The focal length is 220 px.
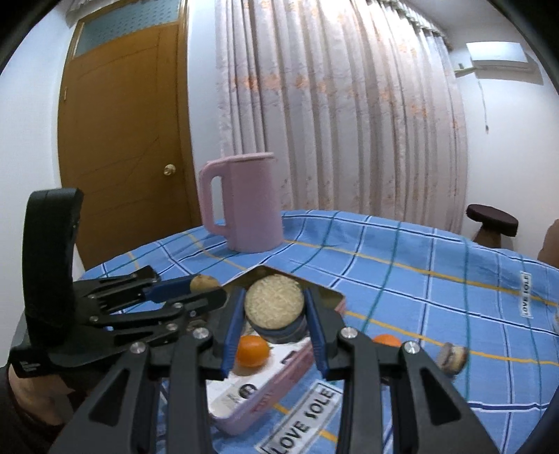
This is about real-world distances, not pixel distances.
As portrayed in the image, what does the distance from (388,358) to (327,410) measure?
0.140m

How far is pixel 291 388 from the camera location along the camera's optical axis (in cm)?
17.5

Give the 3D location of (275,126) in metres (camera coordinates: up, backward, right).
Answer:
(0.575, -0.988, 0.013)

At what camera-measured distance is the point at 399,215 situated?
4.544 ft

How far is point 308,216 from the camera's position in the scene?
0.529 metres

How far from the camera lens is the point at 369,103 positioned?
3.580 feet

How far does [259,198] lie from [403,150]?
1.358 meters

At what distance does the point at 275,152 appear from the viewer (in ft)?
3.412

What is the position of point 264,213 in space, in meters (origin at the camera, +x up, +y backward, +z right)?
(0.055, -0.460, -0.019)

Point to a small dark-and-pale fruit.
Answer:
[452,357]

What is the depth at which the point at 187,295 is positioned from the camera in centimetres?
14.9

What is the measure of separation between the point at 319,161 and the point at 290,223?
742mm

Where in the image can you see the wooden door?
(122, 140)

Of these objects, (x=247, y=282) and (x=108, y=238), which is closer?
(x=247, y=282)

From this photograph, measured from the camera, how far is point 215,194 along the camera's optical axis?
107.4 cm

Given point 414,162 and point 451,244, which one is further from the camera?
point 414,162

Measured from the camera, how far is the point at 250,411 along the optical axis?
13.0cm

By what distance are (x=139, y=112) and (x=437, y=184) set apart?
7.687ft

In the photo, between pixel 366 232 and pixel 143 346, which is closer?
pixel 143 346
